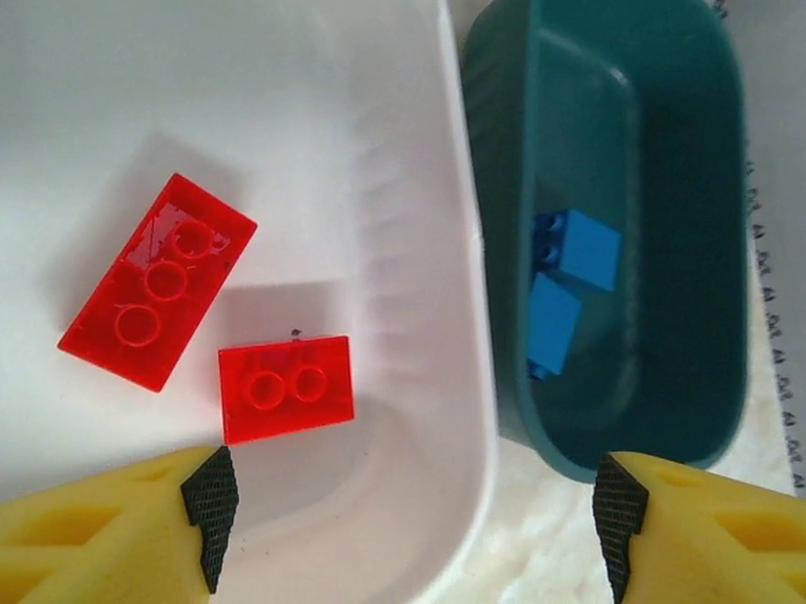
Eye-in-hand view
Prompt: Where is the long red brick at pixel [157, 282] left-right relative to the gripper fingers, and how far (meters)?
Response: left by 0.081 meters

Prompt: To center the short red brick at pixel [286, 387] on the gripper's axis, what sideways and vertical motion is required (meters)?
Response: left by 0.045 meters, down by 0.046 meters

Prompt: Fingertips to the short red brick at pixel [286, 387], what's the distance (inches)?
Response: around 4.2 inches

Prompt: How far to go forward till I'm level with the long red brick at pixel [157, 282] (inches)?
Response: around 3.2 inches

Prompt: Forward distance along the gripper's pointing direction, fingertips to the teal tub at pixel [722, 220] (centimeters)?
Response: around 21.1 centimeters

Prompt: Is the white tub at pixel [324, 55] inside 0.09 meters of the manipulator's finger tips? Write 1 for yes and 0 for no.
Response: 0

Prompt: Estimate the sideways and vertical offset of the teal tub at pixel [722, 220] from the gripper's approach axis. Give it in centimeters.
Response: right by 16.9 centimeters, down by 2.8 centimeters

